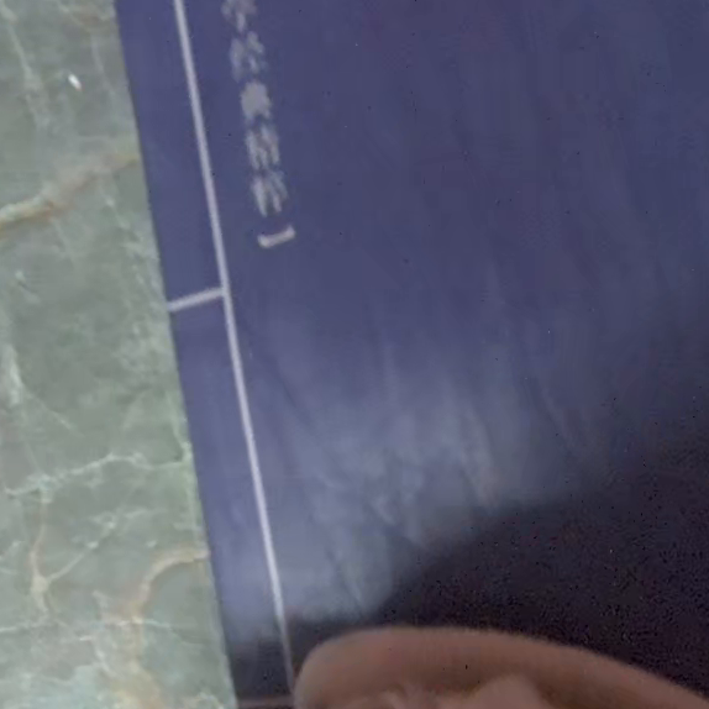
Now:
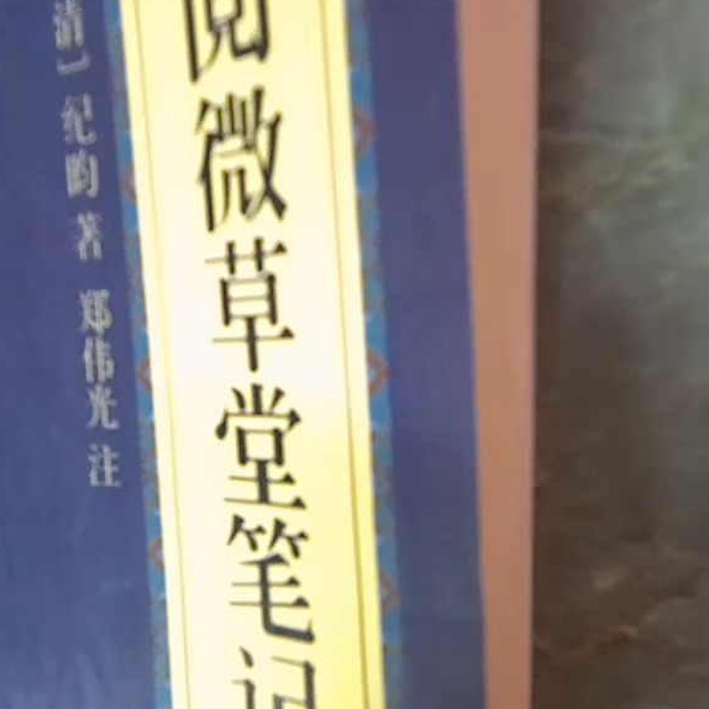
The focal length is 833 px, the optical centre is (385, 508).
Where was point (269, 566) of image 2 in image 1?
moved
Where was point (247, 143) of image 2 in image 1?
out of view
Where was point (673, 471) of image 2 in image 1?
out of view
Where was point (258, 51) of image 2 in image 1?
out of view
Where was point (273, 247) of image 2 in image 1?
out of view
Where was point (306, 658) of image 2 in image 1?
moved
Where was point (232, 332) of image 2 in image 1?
moved
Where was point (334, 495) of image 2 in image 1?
moved
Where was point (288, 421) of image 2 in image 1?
moved
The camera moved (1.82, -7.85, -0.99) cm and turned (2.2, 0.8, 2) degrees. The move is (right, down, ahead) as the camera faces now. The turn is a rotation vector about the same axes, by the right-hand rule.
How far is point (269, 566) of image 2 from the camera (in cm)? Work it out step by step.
Same point in image 1: it moved, so can't triangulate
Estimated depth ≈ 8.8 cm
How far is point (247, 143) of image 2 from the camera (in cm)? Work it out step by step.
Same point in image 1: out of view, so can't triangulate
Estimated depth ≈ 8.3 cm
